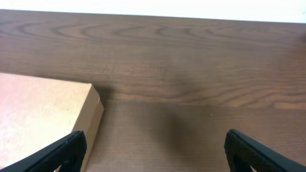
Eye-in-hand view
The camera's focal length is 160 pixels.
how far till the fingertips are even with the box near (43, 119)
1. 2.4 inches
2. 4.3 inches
2
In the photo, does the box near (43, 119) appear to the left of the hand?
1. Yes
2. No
1
